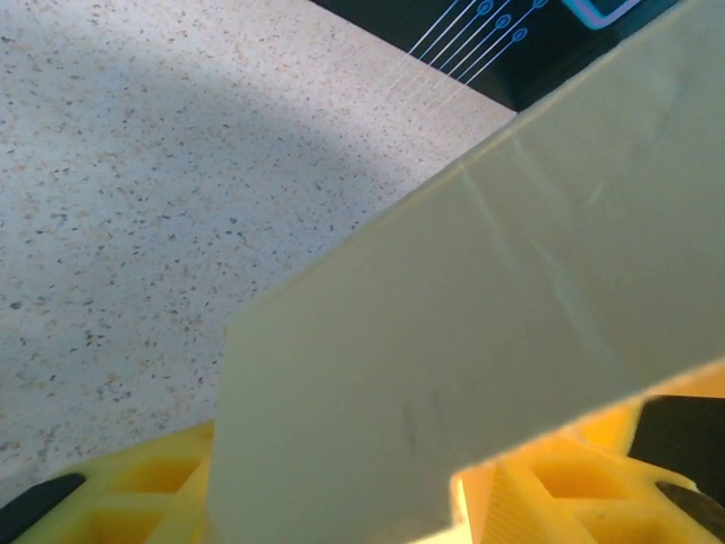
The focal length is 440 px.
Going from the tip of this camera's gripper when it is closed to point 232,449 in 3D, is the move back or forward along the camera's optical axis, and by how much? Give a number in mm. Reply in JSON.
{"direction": "back", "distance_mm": 30}

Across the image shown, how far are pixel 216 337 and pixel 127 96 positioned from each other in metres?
0.143

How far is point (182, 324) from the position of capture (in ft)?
0.680

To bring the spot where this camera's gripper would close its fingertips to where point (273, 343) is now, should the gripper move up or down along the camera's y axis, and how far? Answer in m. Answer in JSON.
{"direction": "up", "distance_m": 0.023}

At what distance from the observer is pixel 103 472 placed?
6.4cm

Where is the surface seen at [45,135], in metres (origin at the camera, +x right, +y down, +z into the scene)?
(-0.148, -0.063, 0.203)

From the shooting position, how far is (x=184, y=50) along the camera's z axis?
0.283 metres

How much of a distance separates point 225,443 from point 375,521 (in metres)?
0.026

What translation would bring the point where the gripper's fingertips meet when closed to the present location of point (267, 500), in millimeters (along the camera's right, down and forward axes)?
(-14, -5, -36)

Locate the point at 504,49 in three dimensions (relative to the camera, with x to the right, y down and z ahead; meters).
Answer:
(0.175, -0.273, 0.538)

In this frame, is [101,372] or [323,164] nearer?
[101,372]

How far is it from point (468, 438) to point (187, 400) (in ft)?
0.566

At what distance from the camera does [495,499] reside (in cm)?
6.8

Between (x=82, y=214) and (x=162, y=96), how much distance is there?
3.77 inches

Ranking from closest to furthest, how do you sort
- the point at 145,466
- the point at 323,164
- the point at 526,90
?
the point at 145,466
the point at 323,164
the point at 526,90

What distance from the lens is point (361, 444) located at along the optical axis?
55mm

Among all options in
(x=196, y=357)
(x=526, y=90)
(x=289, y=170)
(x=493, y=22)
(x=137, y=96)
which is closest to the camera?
(x=196, y=357)

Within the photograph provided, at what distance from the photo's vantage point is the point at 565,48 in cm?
56.4

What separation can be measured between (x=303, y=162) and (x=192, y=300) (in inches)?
5.42

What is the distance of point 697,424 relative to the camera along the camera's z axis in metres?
0.161

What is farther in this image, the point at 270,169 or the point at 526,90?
the point at 526,90

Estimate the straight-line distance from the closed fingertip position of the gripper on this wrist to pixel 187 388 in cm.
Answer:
13.1

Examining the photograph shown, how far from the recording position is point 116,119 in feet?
0.755

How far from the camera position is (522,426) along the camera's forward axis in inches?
1.93

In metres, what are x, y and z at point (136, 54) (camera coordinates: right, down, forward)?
(-0.133, -0.127, 0.257)

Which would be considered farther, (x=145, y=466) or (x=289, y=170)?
(x=289, y=170)

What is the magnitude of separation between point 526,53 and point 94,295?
1.864 feet
